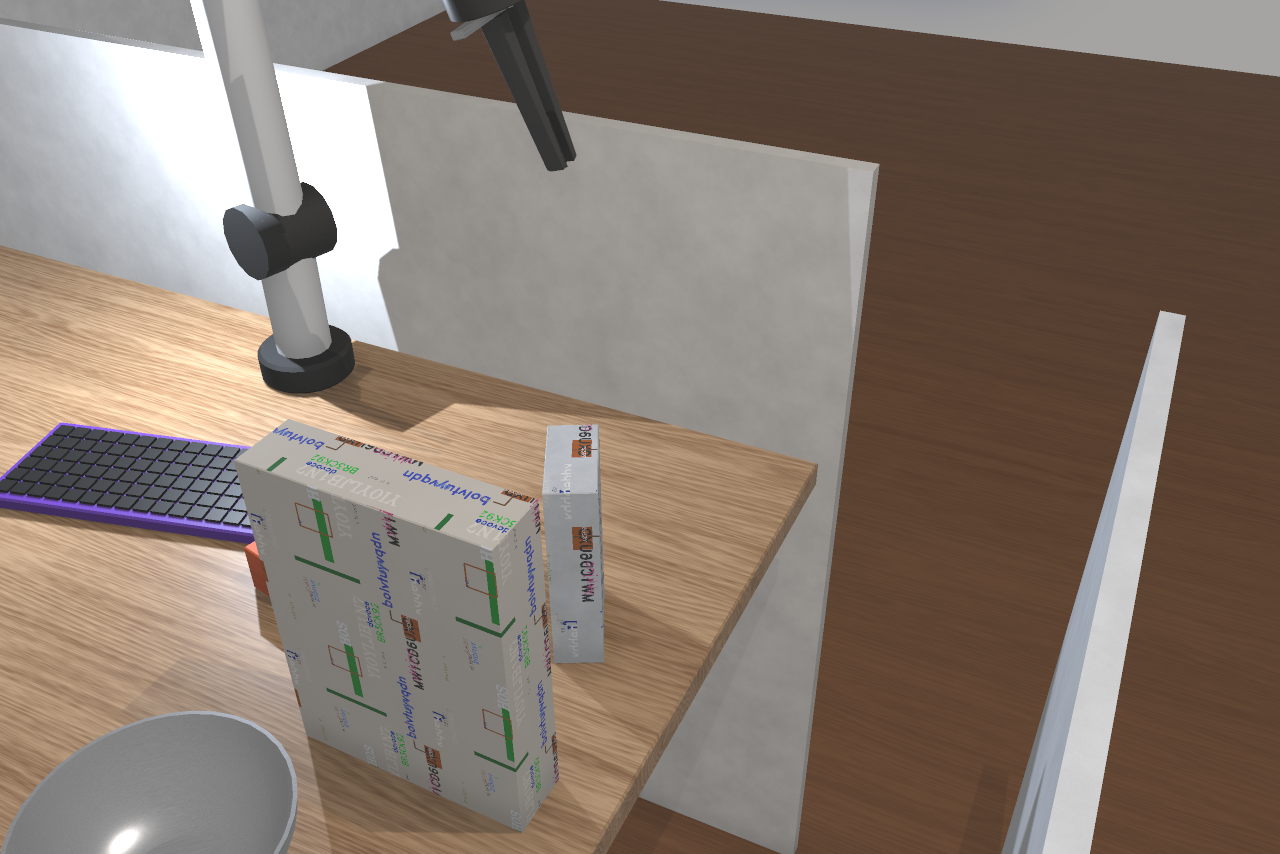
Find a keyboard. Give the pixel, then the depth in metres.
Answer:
(132,482), 1.132 metres

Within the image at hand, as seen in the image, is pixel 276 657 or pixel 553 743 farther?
pixel 276 657

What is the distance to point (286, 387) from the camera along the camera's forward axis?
128.0 centimetres

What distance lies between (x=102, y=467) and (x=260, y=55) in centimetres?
43.8

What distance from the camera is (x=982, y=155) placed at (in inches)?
147.76

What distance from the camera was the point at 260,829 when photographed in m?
0.806

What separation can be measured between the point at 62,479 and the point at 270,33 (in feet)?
11.445

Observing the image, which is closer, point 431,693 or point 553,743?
point 431,693

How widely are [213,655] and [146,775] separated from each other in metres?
0.153

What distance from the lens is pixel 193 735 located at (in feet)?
2.712

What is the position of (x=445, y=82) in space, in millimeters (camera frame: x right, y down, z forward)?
(-744, -1318, 4379)

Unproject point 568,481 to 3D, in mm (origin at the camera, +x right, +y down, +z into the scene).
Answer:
(-54, 41, 860)

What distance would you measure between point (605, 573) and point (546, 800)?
0.248 metres

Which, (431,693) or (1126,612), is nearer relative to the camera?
(1126,612)

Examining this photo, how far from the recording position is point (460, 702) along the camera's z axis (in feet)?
2.514

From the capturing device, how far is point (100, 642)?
3.204 ft

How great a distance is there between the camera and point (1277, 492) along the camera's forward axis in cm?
230.8

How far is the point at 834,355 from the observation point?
3.798 feet
